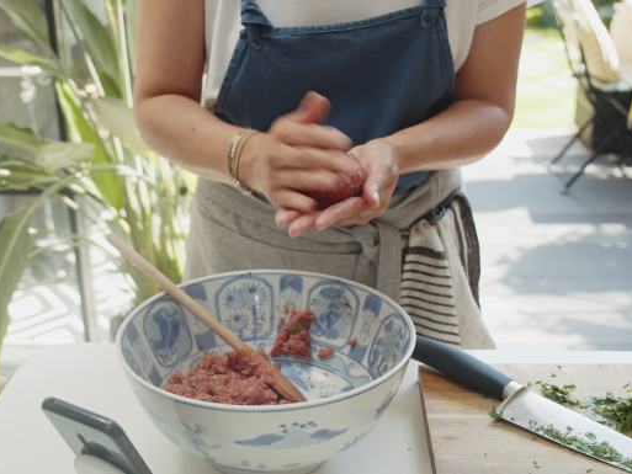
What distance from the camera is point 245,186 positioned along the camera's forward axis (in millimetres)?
849

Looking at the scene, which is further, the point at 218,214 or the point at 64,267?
the point at 64,267

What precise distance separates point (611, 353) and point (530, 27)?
189 inches

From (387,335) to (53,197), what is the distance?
1.50m

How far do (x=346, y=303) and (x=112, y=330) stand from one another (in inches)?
48.4

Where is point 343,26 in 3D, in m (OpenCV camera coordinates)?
(0.03, -0.23, 0.92)

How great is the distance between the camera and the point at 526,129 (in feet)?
13.8

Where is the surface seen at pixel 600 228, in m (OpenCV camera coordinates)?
(1.09, -0.03, 3.31)

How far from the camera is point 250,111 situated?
3.20ft

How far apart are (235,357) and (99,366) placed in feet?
0.55

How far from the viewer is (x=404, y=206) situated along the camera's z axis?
1.01 metres

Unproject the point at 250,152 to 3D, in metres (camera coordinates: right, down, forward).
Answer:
(-0.06, -0.08, 0.80)

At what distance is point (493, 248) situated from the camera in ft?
10.5

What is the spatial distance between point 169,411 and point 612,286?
8.44ft

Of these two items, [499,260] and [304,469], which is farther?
[499,260]

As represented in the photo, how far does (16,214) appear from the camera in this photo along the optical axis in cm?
149

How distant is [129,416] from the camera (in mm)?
806

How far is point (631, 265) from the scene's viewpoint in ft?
10.1

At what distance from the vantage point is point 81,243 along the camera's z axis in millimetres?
1910

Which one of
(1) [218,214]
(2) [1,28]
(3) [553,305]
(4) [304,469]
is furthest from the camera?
(3) [553,305]

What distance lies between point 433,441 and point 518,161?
10.8 feet

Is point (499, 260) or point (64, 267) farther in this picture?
point (499, 260)

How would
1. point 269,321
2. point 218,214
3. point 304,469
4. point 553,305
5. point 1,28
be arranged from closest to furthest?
point 304,469, point 269,321, point 218,214, point 1,28, point 553,305
